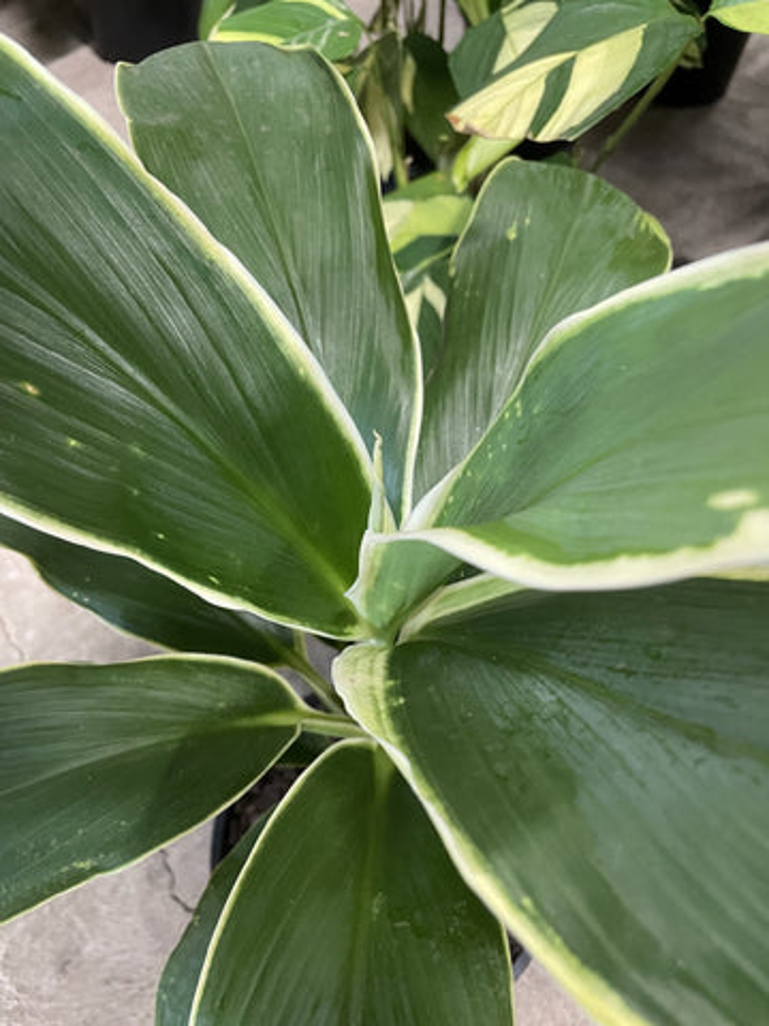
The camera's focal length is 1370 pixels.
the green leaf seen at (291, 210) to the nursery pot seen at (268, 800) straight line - 287 millimetres
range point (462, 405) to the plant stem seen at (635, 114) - 228 millimetres
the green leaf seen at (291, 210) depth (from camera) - 504 millimetres
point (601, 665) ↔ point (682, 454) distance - 89 millimetres
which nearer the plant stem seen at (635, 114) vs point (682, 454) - point (682, 454)
